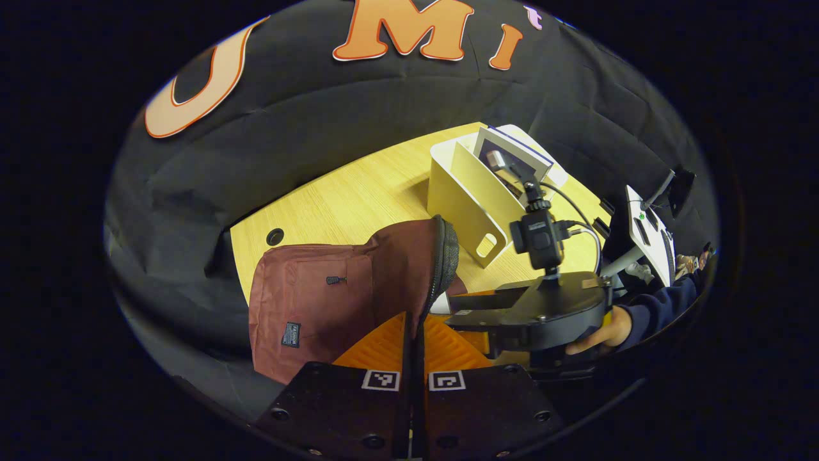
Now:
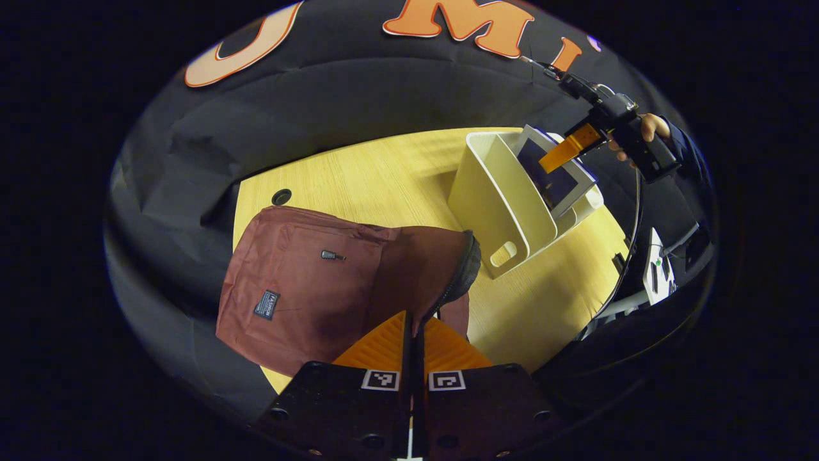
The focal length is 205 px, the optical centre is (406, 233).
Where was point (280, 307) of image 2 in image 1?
[303, 334]
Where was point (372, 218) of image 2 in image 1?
[363, 238]
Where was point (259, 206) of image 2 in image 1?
[257, 249]
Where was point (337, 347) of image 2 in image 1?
hidden
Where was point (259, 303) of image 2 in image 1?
[284, 335]
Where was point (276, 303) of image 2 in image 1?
[299, 332]
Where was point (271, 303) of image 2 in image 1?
[295, 333]
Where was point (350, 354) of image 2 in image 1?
on the gripper
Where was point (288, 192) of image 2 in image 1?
[279, 231]
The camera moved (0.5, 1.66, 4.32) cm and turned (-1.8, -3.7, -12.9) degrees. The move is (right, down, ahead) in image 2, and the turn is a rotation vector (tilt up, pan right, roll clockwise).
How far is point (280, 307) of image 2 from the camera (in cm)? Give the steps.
Same point in image 1: (303, 334)
Lens distortion: too large to triangulate
Depth by eye ≈ 25.0 cm
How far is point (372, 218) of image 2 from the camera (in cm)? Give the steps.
Same point in image 1: (363, 238)
Lens distortion: small
Corrected for the turn = (363, 238) rotated by (1.8, 3.7, 12.9) degrees = (377, 223)
Disparity in x = 377 - 372 = 5 px, too small to triangulate
Depth by eye ≈ 39.7 cm
